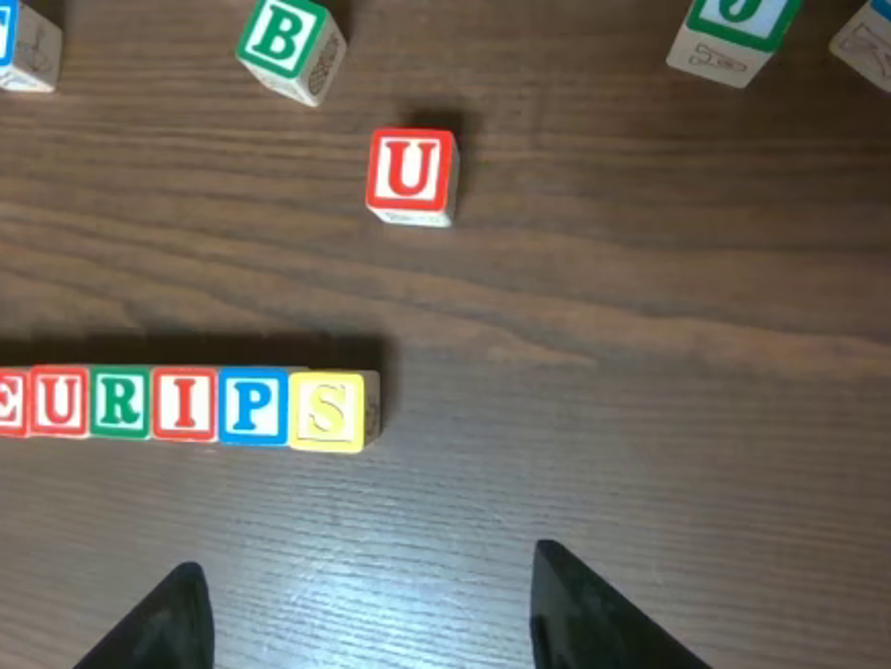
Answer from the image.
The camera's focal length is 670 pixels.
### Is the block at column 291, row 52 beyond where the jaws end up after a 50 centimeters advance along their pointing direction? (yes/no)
No.

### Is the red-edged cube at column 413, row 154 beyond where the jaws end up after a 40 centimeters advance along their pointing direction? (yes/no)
No.

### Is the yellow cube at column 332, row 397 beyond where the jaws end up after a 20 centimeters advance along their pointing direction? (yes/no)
No.

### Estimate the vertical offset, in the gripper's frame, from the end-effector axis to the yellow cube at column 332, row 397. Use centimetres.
4.6 down

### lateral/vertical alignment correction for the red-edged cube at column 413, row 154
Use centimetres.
2.2 to the right and 4.0 up

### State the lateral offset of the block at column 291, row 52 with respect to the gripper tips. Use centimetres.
2.5 to the left

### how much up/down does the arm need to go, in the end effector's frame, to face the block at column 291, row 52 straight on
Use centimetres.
7.5 up

